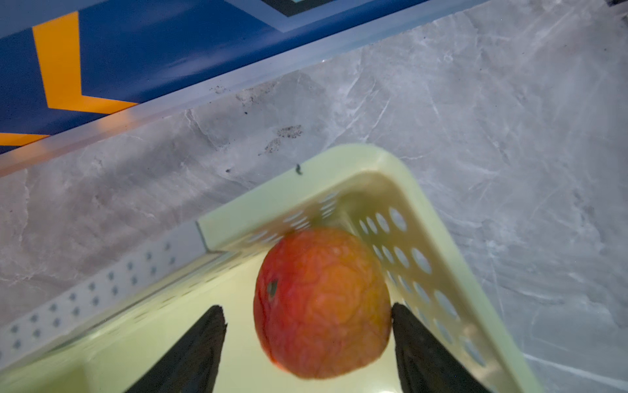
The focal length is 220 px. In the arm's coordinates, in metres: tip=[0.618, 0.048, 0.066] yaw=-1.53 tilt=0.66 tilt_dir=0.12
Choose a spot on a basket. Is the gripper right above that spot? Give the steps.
Basket: at (428, 284)
Where the gripper would land: (308, 317)
Offset right in the picture ≈ 0.045 m
Offset up in the picture ≈ 0.016 m
Picture right, in the arm's axes = (cos(yaw), sin(yaw)) = (cos(-1.53), sin(-1.53)) = (0.041, -0.999)
Picture up, in the arm's axes = (-sin(yaw), cos(yaw)) = (0.999, 0.041)
Move = offset right × picture right + offset up × picture up = 0.045 × (0.041, -0.999) + 0.016 × (0.999, 0.041) = (0.018, -0.044) m
Goal = tip + move = (0.618, 0.048) + (0.018, -0.044) = (0.636, 0.004) m
Length of the move = √(0.018² + (-0.044)²) = 0.048 m
Lined up (within 0.02 m)? 0.048 ≥ 0.02, so no
